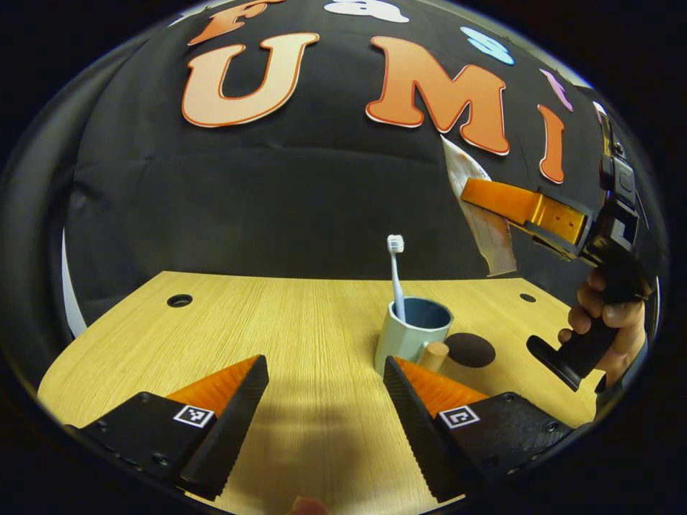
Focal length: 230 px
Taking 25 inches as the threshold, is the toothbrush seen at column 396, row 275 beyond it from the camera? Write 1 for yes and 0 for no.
0
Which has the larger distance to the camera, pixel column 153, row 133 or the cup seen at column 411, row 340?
Pixel column 153, row 133
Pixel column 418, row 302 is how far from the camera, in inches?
11.4 inches
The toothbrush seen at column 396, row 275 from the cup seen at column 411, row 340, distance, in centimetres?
9.4 centimetres
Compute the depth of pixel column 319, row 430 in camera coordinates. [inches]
7.0 inches
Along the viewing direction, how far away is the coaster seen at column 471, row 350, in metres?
0.312 metres
